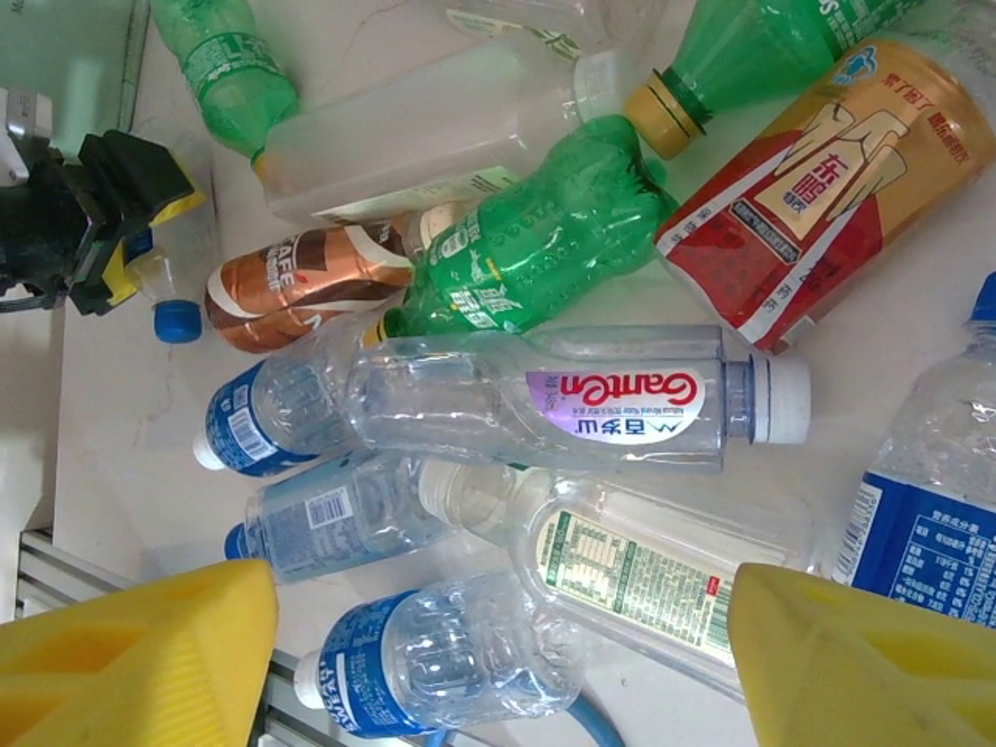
If the blue-capped bottle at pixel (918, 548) stays put, which way does the green-white label at pixel (223, 55) go to reach it, right or left?
right
Lateral alignment with the white barcode label at pixel (330, 506): which direction should the gripper move?
left
Quick question: up or down in the image to get the gripper closer to the green-white label at pixel (223, 55)?
up
Does a forward translation of 360 mm carry the gripper's fingertips past the point level with the white barcode label at pixel (330, 506)? Return a boolean.
true
